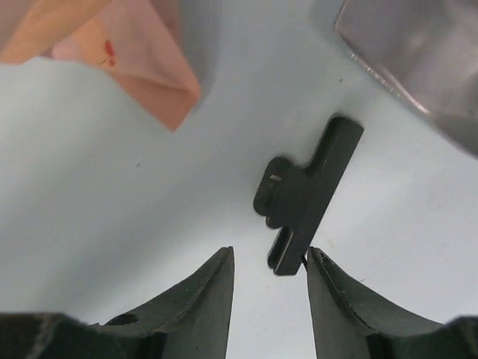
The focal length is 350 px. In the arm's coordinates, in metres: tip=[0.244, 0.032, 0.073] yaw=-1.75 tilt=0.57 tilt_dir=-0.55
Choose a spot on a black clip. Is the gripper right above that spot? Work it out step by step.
Black clip: at (295, 194)
Spot straight below the gripper: (247, 208)
Offset right in the picture: about 0.025 m
Offset up in the picture: about 0.011 m
Picture right, in the arm's axes = (cos(yaw), sin(yaw)) = (cos(-1.75), sin(-1.75)) = (-0.178, -0.984)
Picture up, in the arm's axes = (-sin(yaw), cos(yaw)) = (0.984, -0.178)
Move = offset right * picture right + offset up * picture up = 0.025 * (-0.178, -0.984) + 0.011 * (0.984, -0.178) = (0.006, -0.027) m
New position = tip + move = (0.244, 0.032) + (0.006, -0.027) = (0.250, 0.005) m
Distance to move = sqrt(0.006^2 + (-0.027)^2) = 0.028 m
Lined up (within 0.02 m)? 0.028 >= 0.02, so no
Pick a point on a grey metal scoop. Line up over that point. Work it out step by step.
Grey metal scoop: at (467, 61)
Spot straight below the gripper: (247, 208)
Offset right in the picture: about 0.126 m
Offset up in the picture: about 0.081 m
Picture right, in the arm's axes = (cos(yaw), sin(yaw)) = (cos(-1.75), sin(-1.75)) = (-0.178, -0.984)
Picture up, in the arm's axes = (-sin(yaw), cos(yaw)) = (0.984, -0.178)
Move = offset right * picture right + offset up * picture up = 0.126 * (-0.178, -0.984) + 0.081 * (0.984, -0.178) = (0.057, -0.138) m
New position = tip + move = (0.244, 0.032) + (0.057, -0.138) = (0.301, -0.106) m
Distance to move = sqrt(0.057^2 + (-0.138)^2) = 0.149 m
Lined up before moving (within 0.02 m)? 0.149 >= 0.02, so no
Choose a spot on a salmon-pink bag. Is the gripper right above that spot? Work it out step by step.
Salmon-pink bag: at (127, 39)
Spot straight below the gripper: (247, 208)
Offset right in the picture: about -0.051 m
Offset up in the picture: about 0.088 m
Picture right, in the arm's axes = (cos(yaw), sin(yaw)) = (cos(-1.75), sin(-1.75)) = (-0.178, -0.984)
Picture up, in the arm's axes = (-sin(yaw), cos(yaw)) = (0.984, -0.178)
Move = offset right * picture right + offset up * picture up = -0.051 * (-0.178, -0.984) + 0.088 * (0.984, -0.178) = (0.096, 0.035) m
New position = tip + move = (0.244, 0.032) + (0.096, 0.035) = (0.340, 0.067) m
Distance to move = sqrt(0.096^2 + 0.035^2) = 0.102 m
Lined up (within 0.02 m)? 0.102 >= 0.02, so no
